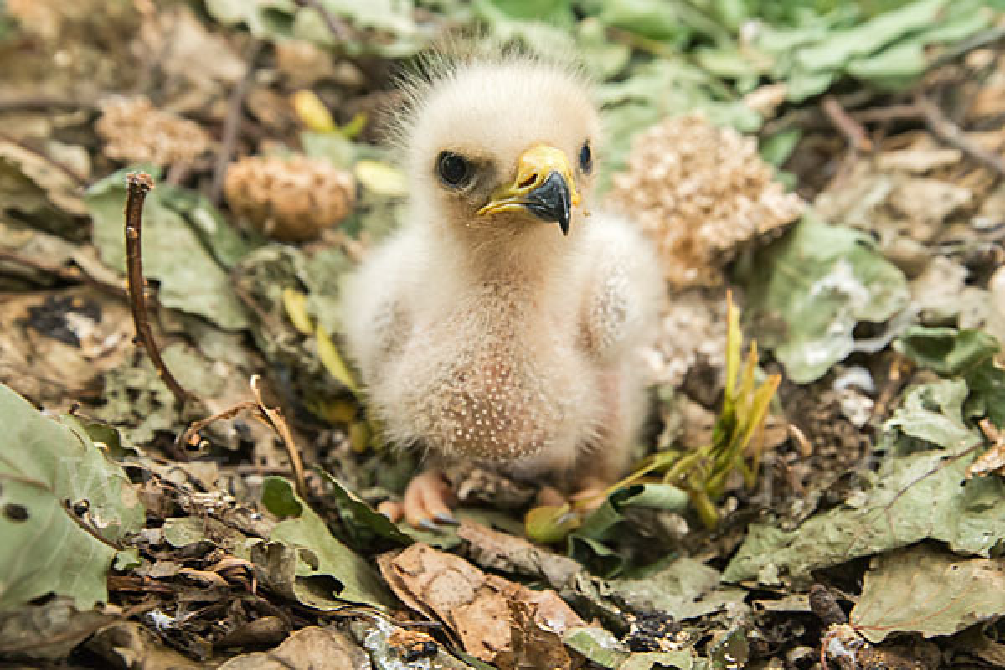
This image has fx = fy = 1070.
Measured end to end, the small stick near x=139, y=282 is approximately 59 mm.
The true width of the bird chick near x=505, y=290 is 87 mm.
Seen from the camera, the bird chick near x=505, y=290 lies at a depth of 292 mm.
The vector from the bird chick near x=505, y=290 to the small stick near x=139, y=282 has a length of 96 mm.
